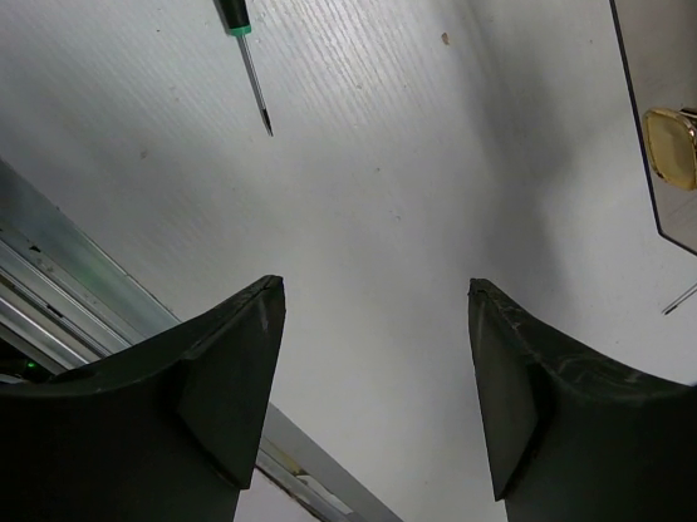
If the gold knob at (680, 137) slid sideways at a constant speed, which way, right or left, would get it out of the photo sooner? right
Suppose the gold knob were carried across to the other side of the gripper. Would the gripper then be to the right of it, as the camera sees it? yes
